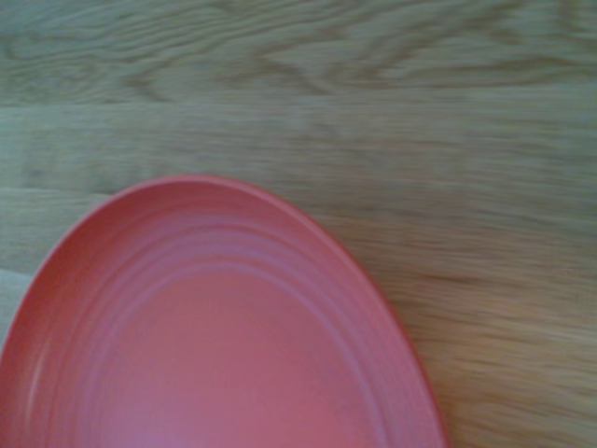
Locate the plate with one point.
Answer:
[215,327]

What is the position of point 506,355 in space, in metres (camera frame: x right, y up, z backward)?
(0.059, -0.038, -0.167)

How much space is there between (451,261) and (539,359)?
38 mm

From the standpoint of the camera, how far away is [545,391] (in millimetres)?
161

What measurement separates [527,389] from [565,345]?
0.055ft

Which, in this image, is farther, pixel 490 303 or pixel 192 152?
pixel 192 152

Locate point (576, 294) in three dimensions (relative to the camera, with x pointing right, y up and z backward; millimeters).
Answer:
(77, -19, -160)

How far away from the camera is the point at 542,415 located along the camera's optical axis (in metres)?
0.16

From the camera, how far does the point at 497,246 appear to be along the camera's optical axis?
0.567 feet

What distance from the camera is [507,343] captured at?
167mm

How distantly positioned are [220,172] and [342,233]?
0.06 m

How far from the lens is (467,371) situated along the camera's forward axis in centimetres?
17.2

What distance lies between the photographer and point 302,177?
21.1 centimetres

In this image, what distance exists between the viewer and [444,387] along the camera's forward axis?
175 mm

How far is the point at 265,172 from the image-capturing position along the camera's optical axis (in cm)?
21.9
